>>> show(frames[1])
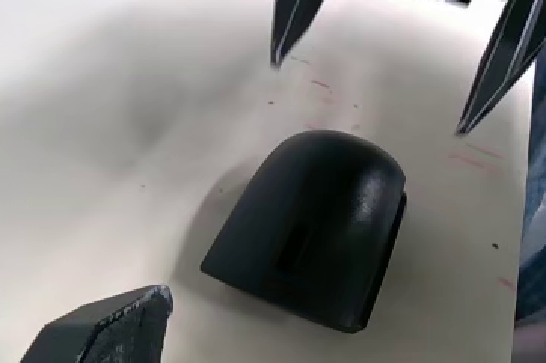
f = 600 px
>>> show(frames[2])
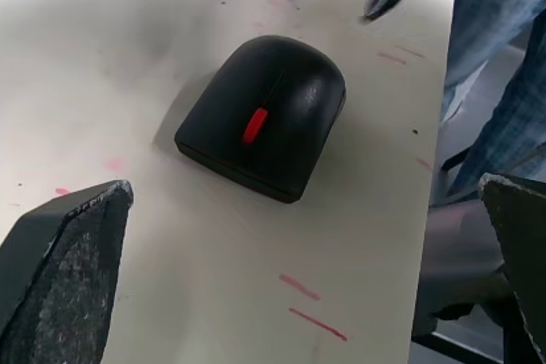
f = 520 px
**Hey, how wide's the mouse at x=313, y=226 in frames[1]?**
I'd put it at 0.06 m.

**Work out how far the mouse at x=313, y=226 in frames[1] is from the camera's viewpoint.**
Approximately 0.22 m.

